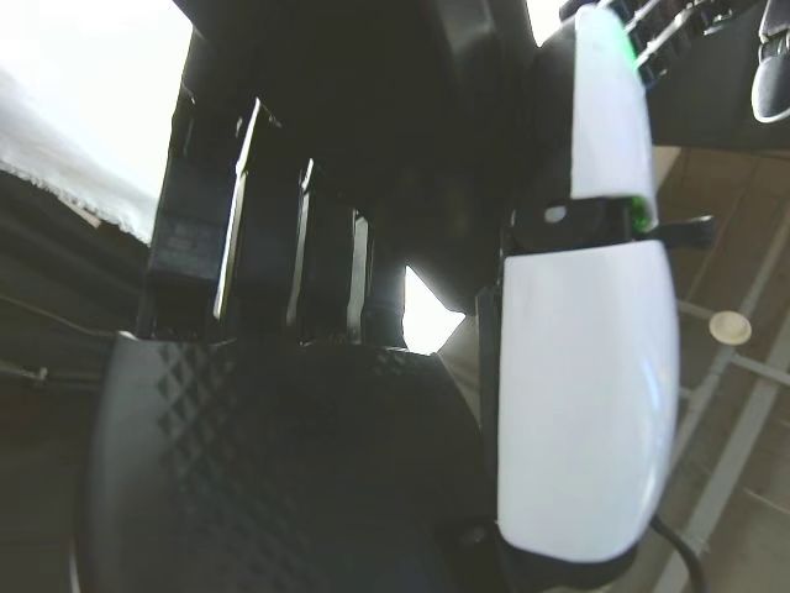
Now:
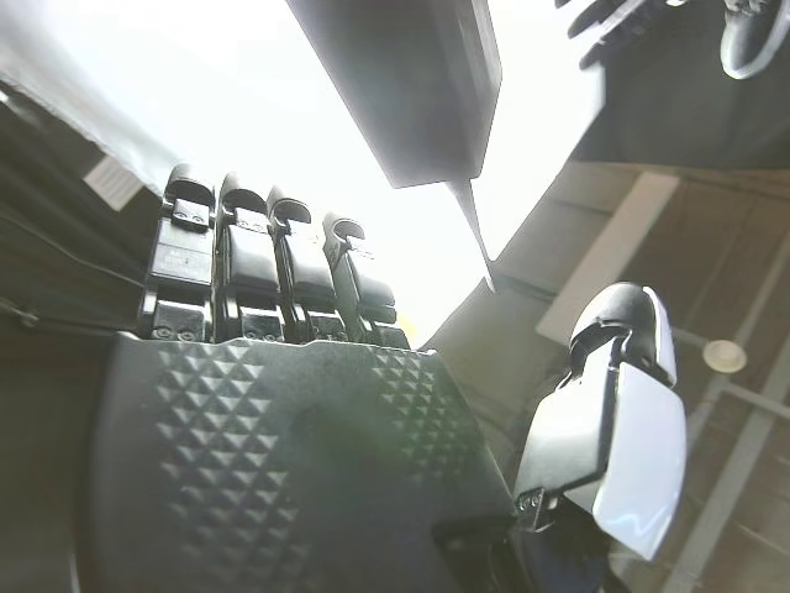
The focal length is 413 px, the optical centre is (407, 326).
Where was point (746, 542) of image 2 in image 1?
[751, 506]
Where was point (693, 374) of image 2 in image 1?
[698, 346]
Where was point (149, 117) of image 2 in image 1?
[144, 175]
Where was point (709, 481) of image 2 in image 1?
[715, 450]
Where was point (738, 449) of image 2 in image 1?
[744, 418]
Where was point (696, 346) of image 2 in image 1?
[702, 318]
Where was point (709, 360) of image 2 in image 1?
[715, 332]
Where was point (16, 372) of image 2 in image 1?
[31, 437]
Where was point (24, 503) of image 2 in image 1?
[56, 570]
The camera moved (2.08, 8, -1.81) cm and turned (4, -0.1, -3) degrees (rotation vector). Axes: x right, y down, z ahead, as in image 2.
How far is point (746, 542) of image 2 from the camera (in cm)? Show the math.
In image 1: (751, 506)
Lens distortion: too large to triangulate
Estimated depth: about 215.6 cm
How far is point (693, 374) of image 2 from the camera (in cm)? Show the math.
In image 1: (698, 346)
Lens distortion: small
With the camera's turn undone = (698, 346) rotated by (-4, 0.1, 3) degrees = (699, 390)
Parallax in y = 390 - 374 = 16 px
Pixels from centre = 390 - 326 = 64 px
Depth = (focal length * move down - pixels from centre * move ahead) / parallax = (413 * 8 - 64 * (-1.81)) / 16 = (3304 - (-115.84)) / 16 = 3419.84 / 16 = 213.7 cm
